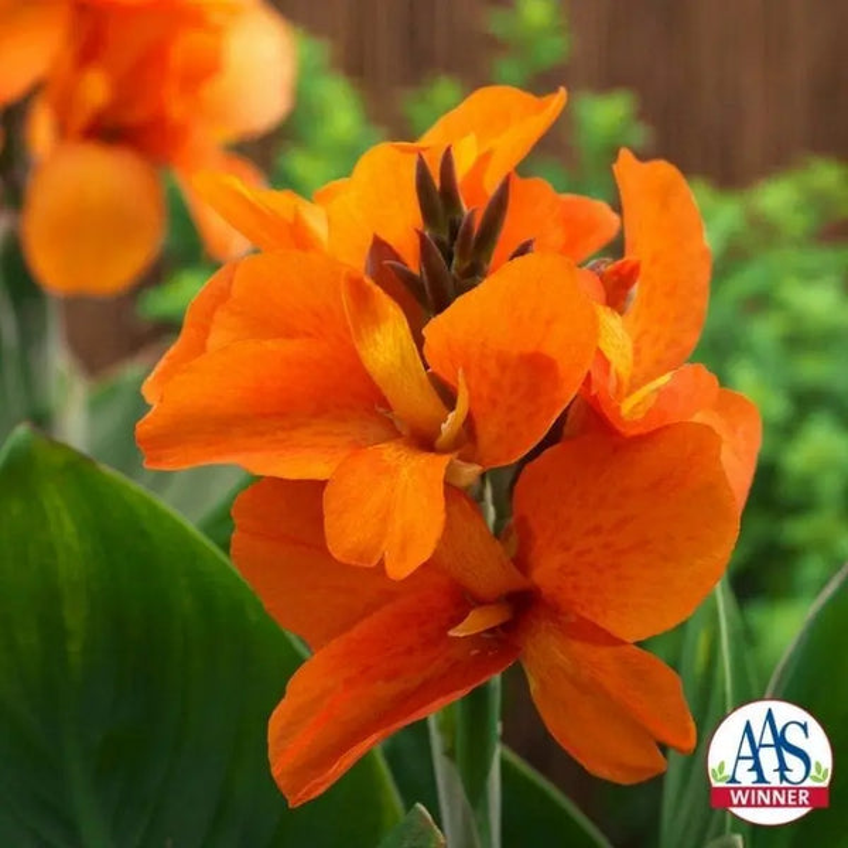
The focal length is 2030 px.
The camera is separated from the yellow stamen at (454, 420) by 517 mm.
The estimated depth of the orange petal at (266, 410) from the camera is 522 mm.
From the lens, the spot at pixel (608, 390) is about 515 mm away.
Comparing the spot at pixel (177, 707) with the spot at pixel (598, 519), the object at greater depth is the spot at pixel (177, 707).
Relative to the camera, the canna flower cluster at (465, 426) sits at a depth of 531 mm.
